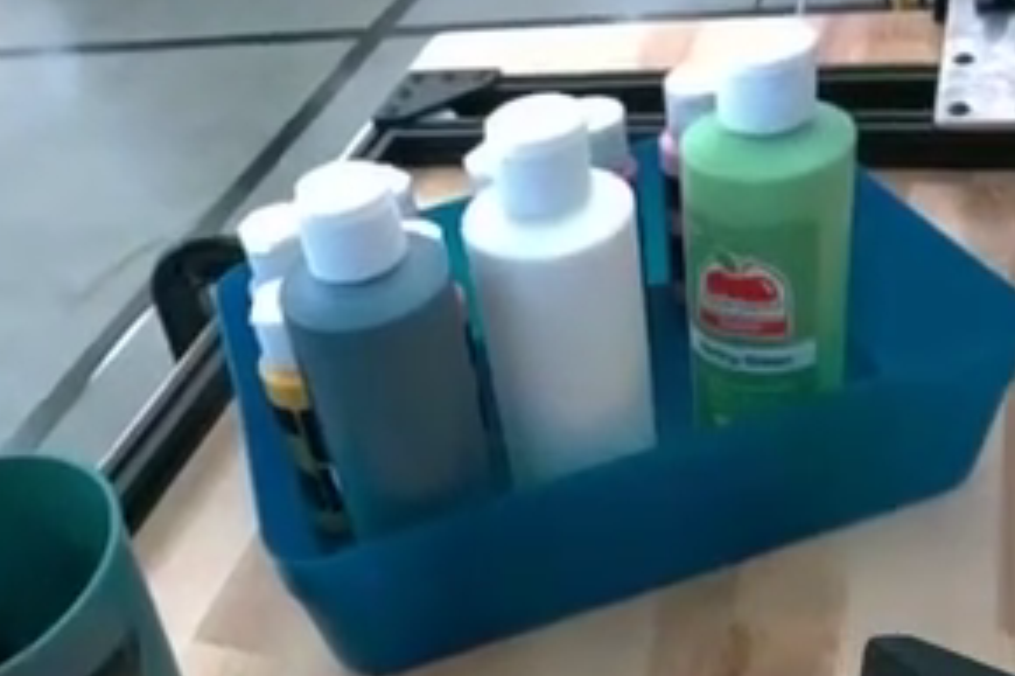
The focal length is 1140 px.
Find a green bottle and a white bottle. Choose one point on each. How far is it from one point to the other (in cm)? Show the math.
Green bottle: at (768, 155), depth ≈ 31.4 cm
White bottle: at (551, 239), depth ≈ 30.6 cm
Gap in the image plane ≈ 6.7 cm
Depth gap = 31.4 − 30.6 = 0.8 cm
Distance = √(gap in the image plane² + depth gap²) = √(6.7² + 0.8²) = 6.7 cm
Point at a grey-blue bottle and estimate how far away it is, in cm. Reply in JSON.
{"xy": [372, 295], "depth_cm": 30.1}
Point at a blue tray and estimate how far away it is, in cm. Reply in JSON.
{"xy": [568, 544], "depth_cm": 35.7}
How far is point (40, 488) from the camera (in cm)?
31.4
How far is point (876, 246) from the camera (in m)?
0.43
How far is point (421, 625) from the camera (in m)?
0.37
